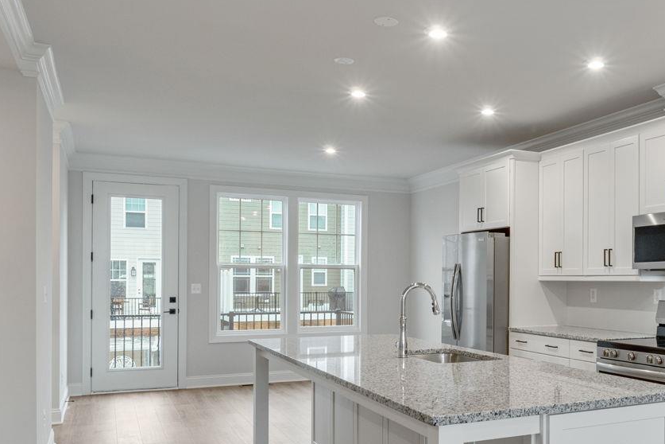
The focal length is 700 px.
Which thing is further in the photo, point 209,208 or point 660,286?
point 209,208

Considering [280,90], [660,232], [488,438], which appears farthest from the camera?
[280,90]

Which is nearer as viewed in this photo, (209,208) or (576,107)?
(576,107)

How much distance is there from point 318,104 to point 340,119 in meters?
0.48

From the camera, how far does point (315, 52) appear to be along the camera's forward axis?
170 inches

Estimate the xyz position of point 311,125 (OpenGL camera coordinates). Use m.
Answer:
(-0.12, 0.79, -6.24)

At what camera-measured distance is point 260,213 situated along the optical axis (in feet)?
28.4

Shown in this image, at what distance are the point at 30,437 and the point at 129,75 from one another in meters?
2.30

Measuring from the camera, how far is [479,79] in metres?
4.63

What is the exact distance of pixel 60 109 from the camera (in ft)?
20.2

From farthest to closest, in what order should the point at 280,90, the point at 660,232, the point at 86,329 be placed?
the point at 86,329 → the point at 280,90 → the point at 660,232

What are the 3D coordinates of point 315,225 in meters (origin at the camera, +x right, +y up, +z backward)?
(-0.13, -0.07, -8.85)

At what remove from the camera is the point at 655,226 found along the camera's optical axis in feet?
14.2

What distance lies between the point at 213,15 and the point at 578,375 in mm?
2528

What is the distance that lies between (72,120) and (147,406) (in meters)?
2.70

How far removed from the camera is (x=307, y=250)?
880cm

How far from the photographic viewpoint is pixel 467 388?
2402 mm

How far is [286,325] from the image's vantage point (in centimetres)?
866

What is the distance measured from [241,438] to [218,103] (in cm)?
255

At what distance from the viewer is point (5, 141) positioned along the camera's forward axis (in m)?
4.38

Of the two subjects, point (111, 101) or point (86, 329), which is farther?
point (86, 329)

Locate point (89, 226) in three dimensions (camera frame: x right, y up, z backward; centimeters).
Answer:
(-242, -10, -813)

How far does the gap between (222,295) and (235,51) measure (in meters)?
4.50
